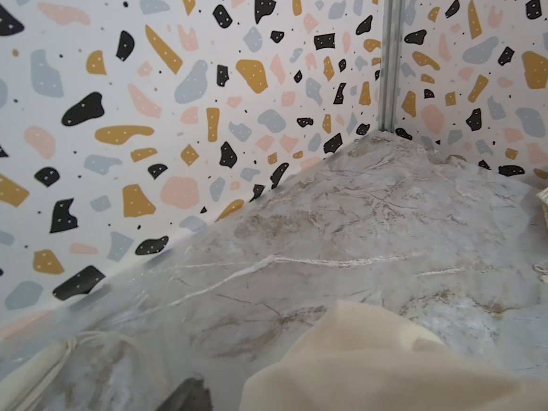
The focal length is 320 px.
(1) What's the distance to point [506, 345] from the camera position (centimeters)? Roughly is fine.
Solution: 30 centimeters
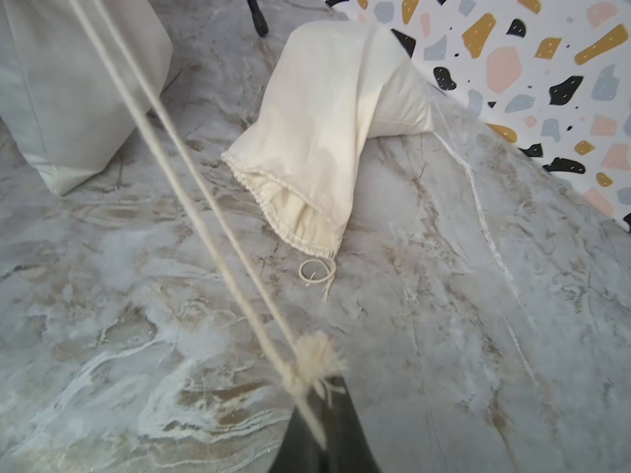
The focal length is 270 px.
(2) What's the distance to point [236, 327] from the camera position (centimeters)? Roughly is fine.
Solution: 23 centimeters
